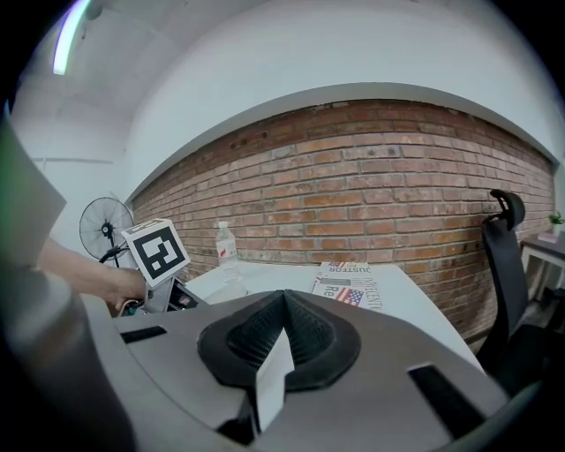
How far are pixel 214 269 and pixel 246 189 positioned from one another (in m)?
0.427

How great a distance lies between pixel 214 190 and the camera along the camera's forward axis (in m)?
0.717

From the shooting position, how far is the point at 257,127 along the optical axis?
0.582 meters

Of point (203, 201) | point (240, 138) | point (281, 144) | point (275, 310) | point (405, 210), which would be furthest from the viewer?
point (203, 201)

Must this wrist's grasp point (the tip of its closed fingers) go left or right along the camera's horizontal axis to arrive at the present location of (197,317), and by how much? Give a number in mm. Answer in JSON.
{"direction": "left", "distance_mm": 42}

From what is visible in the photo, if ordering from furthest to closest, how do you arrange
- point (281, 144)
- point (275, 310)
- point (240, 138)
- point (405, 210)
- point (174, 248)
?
1. point (240, 138)
2. point (281, 144)
3. point (405, 210)
4. point (174, 248)
5. point (275, 310)

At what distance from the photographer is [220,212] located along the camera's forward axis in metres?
0.715

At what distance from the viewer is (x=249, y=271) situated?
565 mm

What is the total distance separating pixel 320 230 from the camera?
0.537 m

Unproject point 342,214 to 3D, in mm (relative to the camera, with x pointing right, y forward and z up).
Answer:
(235, 499, 39)

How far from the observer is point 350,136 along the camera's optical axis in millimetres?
449

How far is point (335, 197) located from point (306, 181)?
5.37 inches

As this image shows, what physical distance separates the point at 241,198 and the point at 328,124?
53.0 centimetres

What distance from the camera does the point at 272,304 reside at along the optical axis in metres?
0.089

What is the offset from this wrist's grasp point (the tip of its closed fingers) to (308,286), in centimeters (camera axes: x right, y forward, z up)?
(8.9, 30.1, -14.8)

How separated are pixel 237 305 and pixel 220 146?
85.5cm

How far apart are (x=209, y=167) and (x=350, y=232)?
84.2 cm

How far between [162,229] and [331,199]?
0.519 metres

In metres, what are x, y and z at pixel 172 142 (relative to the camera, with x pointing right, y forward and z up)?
(-0.707, 0.625, 0.526)

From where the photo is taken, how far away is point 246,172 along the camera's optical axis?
24.76 inches

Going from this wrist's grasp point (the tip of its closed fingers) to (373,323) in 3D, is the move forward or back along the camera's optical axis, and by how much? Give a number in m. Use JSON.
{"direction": "back", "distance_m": 0.053}

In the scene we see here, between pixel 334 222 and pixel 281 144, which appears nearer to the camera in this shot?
pixel 334 222

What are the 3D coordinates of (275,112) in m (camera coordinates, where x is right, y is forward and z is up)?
(-0.032, 0.480, 0.490)

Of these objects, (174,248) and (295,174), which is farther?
(295,174)

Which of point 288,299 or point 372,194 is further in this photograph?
point 372,194

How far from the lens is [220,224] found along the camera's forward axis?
17.89 inches

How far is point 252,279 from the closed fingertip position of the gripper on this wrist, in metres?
0.432
